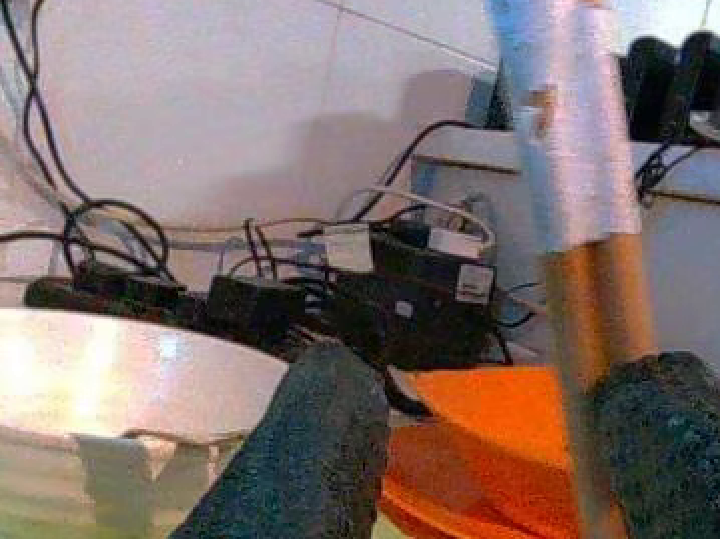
Query: Which is further off, the point at (195, 463) or the point at (616, 345)?
Result: The point at (195, 463).
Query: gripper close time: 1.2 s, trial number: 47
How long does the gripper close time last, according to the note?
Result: 1.2 s
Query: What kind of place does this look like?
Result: It looks like a cluttered indoor corner beside a pale wall.
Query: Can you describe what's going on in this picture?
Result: Black electrical boxes and a tangle of cables sit against a pale wall, with a white rounded container and something bright orange in front of them. Two dark, textured gripper fingers reach in from the bottom, and wooden-looking rods wrapped in silvery material stand upright on the right.
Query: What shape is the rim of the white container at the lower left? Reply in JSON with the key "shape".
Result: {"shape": "round"}
